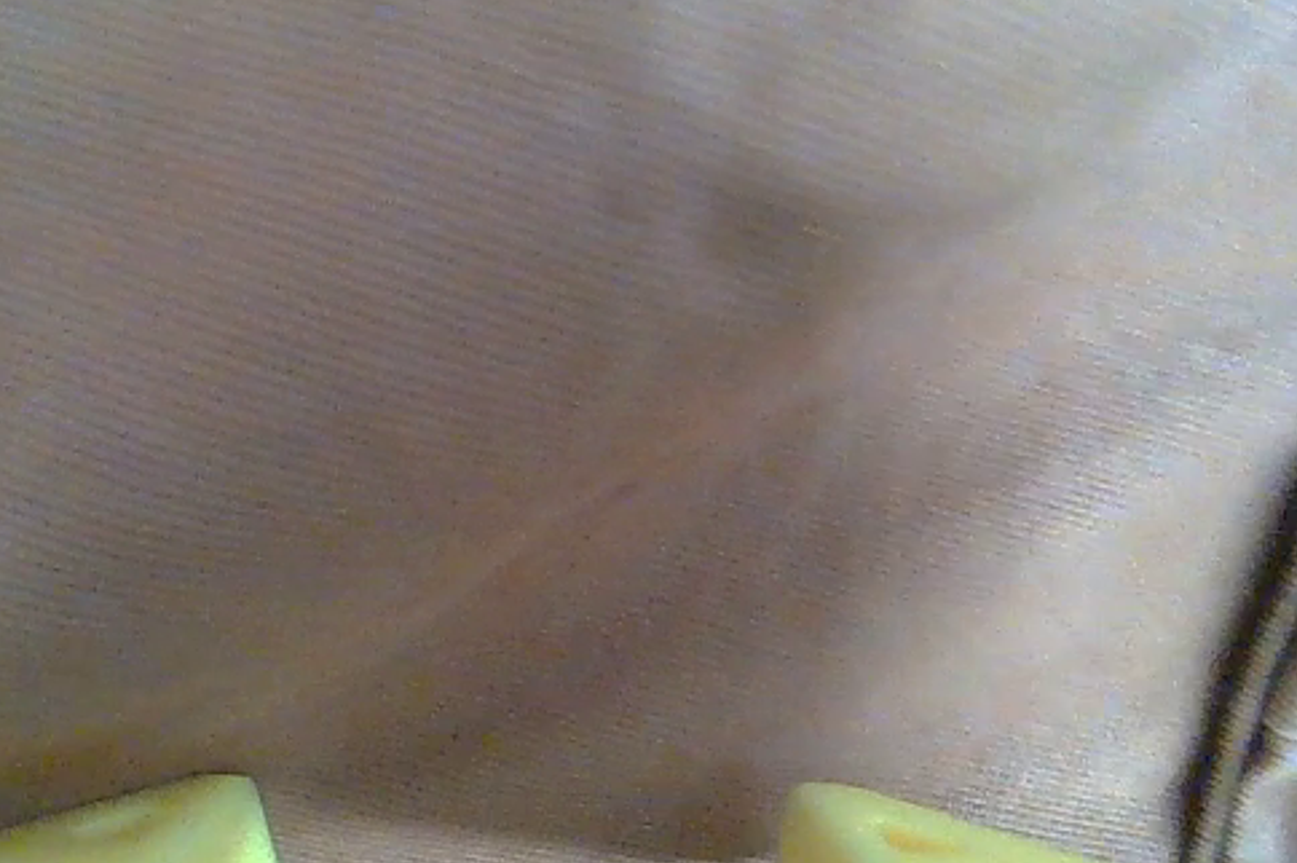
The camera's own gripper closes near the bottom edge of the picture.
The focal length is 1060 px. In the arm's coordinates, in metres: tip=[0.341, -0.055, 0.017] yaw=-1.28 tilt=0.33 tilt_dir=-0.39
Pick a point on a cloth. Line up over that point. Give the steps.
Cloth: at (539, 328)
Where the gripper would land: (508, 808)
Gap right in the image ~ 0.003 m
Gap up in the image ~ 0.044 m
Image right, in the arm's axes = (cos(yaw), sin(yaw)) = (cos(-1.28), sin(-1.28)) = (0.287, -0.958)
Image up, in the arm's axes = (-sin(yaw), cos(yaw)) = (0.958, 0.287)
Move = gap right * image right + gap up * image up = 0.003 * (0.287, -0.958) + 0.044 * (0.958, 0.287) = (0.043, 0.010) m
New position = tip + move = (0.341, -0.055) + (0.043, 0.010) = (0.384, -0.045) m
Length of the move = sqrt(0.043**2 + 0.010**2) = 0.044 m
Lined up before moving (within 0.02 m)? 0.044 >= 0.02, so no
